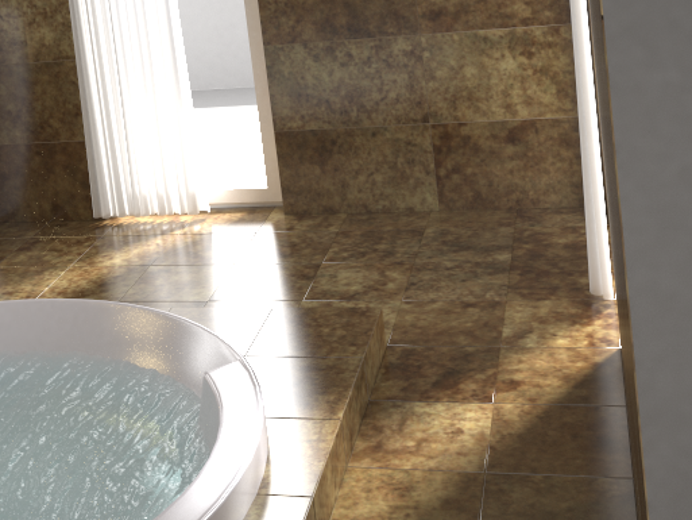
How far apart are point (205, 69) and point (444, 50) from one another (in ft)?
10.6

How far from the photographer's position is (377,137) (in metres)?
4.72

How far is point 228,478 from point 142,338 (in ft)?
3.18

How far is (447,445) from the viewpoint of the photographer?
3.15 m

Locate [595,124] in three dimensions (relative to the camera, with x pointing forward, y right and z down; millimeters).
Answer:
(3636, 754, -409)

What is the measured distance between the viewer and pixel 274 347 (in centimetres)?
345

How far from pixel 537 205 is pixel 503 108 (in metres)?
0.40

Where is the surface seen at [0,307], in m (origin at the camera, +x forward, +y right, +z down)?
(3.72, -1.08, 0.16)

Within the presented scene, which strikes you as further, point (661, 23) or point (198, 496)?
point (198, 496)

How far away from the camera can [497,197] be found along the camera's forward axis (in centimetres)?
472

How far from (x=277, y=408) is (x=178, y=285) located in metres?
1.28

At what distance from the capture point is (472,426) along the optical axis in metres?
3.23

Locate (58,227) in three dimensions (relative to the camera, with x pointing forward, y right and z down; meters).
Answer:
(5.05, -1.23, -0.12)

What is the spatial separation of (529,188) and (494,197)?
0.14m

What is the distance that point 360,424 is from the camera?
328cm

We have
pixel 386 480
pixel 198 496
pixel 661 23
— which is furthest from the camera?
pixel 386 480

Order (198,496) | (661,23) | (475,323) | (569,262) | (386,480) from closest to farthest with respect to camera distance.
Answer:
1. (661,23)
2. (198,496)
3. (386,480)
4. (475,323)
5. (569,262)

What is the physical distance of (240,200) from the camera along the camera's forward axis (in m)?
5.04

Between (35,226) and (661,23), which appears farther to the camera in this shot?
(35,226)

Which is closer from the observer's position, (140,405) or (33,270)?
(140,405)

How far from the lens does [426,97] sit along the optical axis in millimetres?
4627

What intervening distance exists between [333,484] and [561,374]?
2.69ft

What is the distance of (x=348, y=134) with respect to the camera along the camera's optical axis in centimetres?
474
